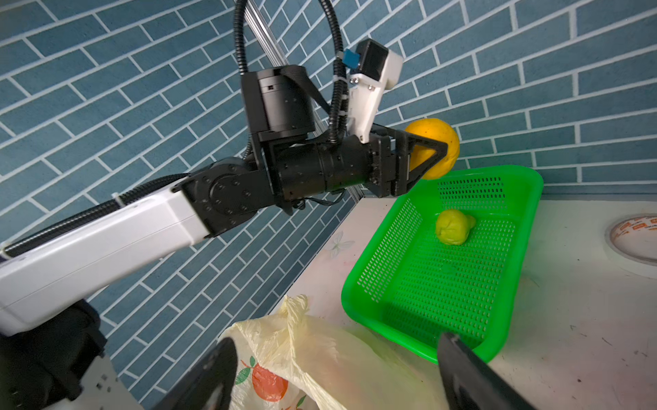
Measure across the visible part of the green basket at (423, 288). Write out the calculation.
Physical size ≈ 26.1 cm
Edge pixels: (371, 239), (520, 274)
Size in the image = √((520 - 371)² + (274 - 239)²) = 153 px
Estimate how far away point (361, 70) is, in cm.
23.4
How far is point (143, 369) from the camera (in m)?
0.57
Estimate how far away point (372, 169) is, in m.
0.26
